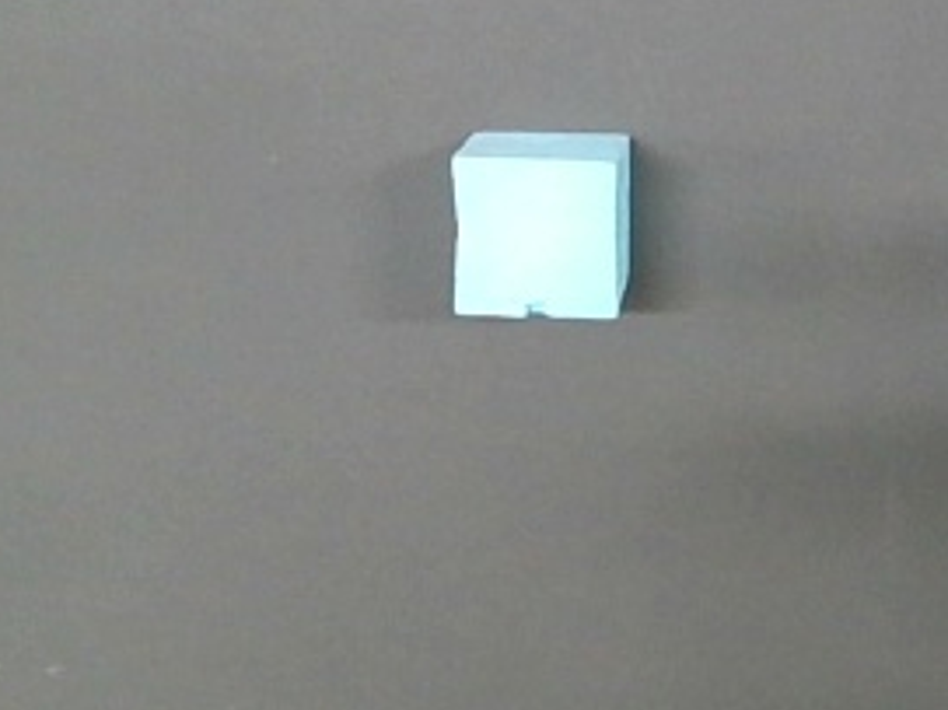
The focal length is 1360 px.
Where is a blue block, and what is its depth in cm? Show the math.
Position in the image: (540, 201)
Opposite edges: (460, 225), (627, 225)
Size in the image = 627 − 460 = 167 px
True size ≈ 6.2 cm
Distance = focal length × true size / size in the image = 1360 × 6.2 / 167 = 50.5 cm
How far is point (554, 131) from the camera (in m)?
0.55
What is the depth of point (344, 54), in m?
0.54
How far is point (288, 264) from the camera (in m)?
0.56
